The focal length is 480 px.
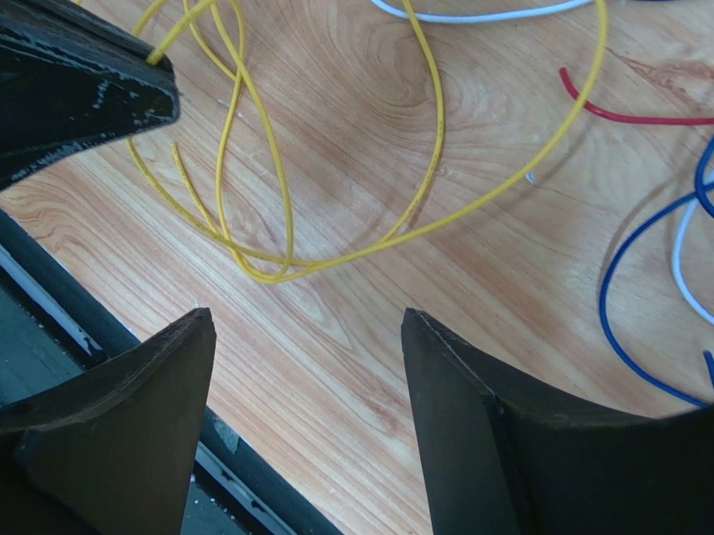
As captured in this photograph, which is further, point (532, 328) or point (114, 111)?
point (532, 328)

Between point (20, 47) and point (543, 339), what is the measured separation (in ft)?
0.54

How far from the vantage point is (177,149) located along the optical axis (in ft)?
0.64

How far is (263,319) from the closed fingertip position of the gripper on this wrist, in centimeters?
5.5

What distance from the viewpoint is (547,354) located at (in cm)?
16.7

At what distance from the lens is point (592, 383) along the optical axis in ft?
0.54

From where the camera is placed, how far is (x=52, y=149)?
10.3 centimetres

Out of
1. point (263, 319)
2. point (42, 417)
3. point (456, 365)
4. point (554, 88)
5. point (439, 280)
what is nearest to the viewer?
point (42, 417)

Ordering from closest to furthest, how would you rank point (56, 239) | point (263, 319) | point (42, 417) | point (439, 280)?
point (42, 417) → point (439, 280) → point (263, 319) → point (56, 239)

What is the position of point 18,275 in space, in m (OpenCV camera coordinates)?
(-0.186, 0.004, 0.245)

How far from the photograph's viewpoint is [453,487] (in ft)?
0.32

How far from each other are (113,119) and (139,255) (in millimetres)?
117

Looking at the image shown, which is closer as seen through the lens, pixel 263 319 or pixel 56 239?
pixel 263 319

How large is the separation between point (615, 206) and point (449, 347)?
0.263 ft

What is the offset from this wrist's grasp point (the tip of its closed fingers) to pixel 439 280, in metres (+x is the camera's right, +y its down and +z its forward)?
(0.045, -0.012, 0.024)

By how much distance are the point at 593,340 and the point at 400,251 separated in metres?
0.07

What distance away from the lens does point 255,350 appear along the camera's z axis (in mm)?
202

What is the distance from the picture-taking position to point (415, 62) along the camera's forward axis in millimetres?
160

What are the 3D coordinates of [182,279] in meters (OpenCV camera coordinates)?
(-0.078, 0.005, 0.207)

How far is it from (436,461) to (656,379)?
8.9 centimetres

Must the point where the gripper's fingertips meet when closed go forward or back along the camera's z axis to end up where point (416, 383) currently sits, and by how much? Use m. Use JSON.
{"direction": "back", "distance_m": 0.019}

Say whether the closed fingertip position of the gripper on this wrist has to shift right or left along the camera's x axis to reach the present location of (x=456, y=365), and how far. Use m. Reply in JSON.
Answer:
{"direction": "right", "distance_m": 0.036}

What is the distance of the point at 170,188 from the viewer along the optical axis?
199 millimetres

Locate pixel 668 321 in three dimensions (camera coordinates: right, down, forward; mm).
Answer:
(94, 16, 154)

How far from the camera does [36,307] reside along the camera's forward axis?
0.801 feet

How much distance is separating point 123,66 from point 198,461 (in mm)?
201

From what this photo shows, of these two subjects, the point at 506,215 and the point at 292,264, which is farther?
the point at 292,264
